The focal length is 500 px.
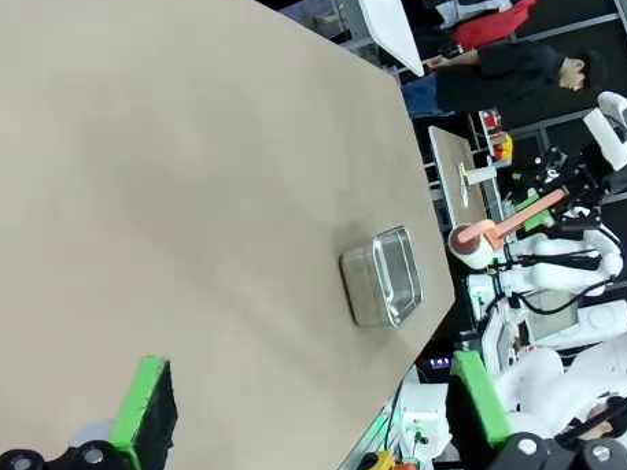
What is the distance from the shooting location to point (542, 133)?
442.6 cm

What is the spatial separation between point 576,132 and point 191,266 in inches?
188.26

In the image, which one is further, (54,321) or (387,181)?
(387,181)

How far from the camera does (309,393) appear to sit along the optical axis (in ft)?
1.719

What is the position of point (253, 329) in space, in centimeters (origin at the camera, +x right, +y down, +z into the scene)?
(-5.7, 9.0, 46.4)

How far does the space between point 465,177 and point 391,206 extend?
1.755 metres

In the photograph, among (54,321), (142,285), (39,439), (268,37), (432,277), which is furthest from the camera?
(432,277)

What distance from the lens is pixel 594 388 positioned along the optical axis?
898mm

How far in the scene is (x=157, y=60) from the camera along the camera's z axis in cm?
42.0

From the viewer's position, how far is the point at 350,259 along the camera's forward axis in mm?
651

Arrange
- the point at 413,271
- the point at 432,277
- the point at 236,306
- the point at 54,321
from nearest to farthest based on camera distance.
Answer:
1. the point at 54,321
2. the point at 236,306
3. the point at 413,271
4. the point at 432,277

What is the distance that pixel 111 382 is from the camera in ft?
1.003

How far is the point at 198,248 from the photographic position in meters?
0.421

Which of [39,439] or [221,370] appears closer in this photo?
[39,439]

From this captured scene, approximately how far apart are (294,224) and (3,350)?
38.1cm

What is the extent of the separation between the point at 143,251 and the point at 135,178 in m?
0.058

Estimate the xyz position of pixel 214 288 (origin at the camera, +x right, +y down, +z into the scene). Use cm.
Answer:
(-8.6, 4.7, 42.7)

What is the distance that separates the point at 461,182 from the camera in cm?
241.0

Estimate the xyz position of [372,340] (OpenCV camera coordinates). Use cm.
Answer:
(8.5, 15.2, 70.3)

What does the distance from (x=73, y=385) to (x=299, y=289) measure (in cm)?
31.0

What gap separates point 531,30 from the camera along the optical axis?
4372mm

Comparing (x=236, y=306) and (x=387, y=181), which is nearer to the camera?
(x=236, y=306)

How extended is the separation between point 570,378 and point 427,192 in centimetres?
56.6
